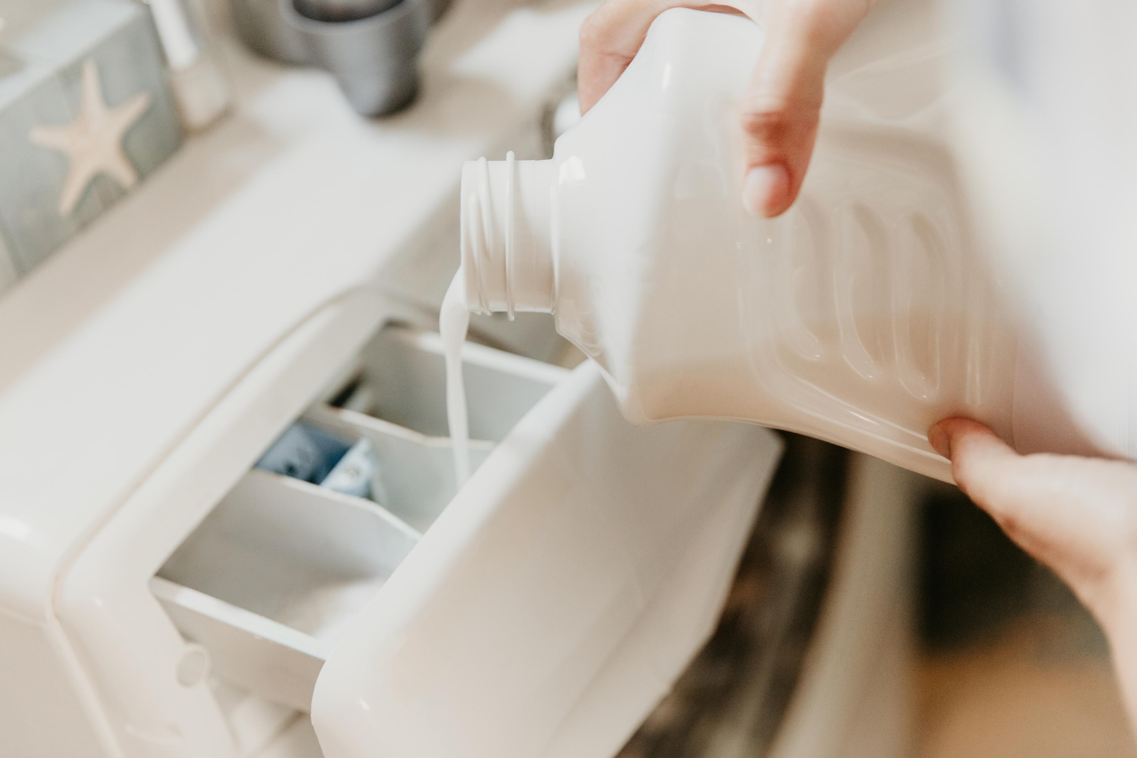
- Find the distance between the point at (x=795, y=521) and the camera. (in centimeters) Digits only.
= 59.1
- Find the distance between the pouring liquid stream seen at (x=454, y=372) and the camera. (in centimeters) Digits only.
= 47.2
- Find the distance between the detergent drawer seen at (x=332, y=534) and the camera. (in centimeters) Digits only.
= 49.3
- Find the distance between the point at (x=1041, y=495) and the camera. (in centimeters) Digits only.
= 36.3
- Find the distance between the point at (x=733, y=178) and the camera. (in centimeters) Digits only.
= 37.8
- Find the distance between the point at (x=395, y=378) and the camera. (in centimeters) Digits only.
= 55.2
